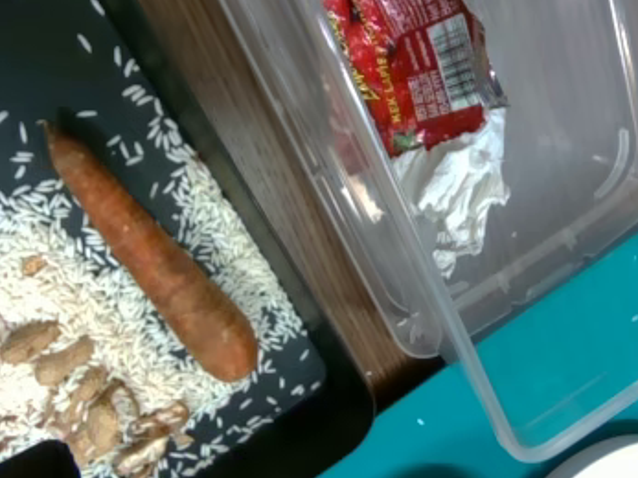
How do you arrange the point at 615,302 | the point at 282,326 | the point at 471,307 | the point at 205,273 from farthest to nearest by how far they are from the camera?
the point at 615,302, the point at 471,307, the point at 282,326, the point at 205,273

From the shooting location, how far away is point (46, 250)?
0.244 meters

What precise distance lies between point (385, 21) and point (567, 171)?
15.0cm

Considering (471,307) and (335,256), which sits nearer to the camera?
(335,256)

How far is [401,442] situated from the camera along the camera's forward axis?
0.337 m

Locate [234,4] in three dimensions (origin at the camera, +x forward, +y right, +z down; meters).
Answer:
(0.243, -0.033, -0.092)

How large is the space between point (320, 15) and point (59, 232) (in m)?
0.139

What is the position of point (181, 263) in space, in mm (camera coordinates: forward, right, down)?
(249, -56, 10)

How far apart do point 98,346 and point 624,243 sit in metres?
0.286

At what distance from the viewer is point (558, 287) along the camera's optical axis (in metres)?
0.334

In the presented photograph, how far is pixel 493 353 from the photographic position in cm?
34.0

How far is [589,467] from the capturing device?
14.68 inches

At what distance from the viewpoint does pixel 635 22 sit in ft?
0.975

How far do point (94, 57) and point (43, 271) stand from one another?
85 millimetres

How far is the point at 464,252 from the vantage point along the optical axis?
0.267 metres

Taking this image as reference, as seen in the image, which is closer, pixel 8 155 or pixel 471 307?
pixel 8 155

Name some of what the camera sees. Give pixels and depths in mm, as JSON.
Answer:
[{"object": "foil ball", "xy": [460, 188], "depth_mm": 249}, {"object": "carrot", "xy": [153, 252], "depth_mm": 243}, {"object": "beige scraps", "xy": [30, 341], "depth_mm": 248}, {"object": "red wrapper", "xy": [401, 24], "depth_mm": 222}]

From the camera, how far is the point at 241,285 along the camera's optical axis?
0.276m
